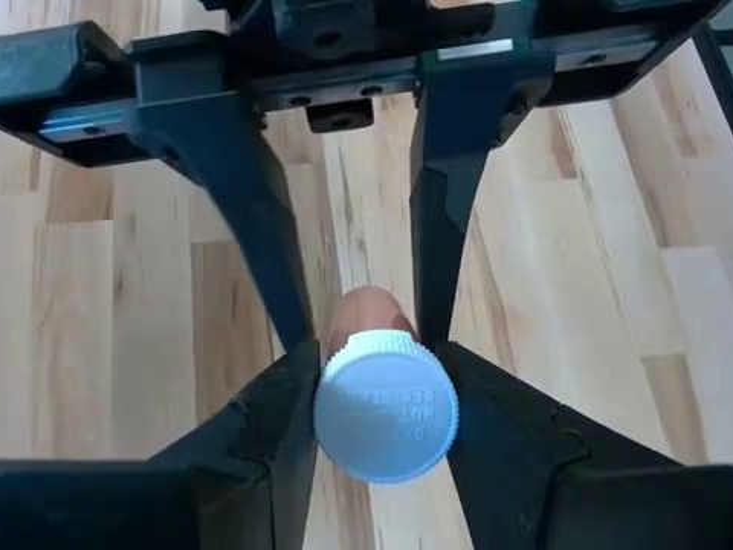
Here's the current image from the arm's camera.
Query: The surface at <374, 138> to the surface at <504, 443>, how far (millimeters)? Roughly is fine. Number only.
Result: 285
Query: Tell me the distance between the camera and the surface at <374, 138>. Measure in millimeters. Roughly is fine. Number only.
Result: 333
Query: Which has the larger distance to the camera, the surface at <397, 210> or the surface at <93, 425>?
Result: surface at <397, 210>
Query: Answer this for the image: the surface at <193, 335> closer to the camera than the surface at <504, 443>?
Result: no
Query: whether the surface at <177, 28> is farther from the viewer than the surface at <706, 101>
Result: no
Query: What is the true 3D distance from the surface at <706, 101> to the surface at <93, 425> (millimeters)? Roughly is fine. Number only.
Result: 481
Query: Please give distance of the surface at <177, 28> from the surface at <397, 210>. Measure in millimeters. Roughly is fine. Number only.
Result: 200
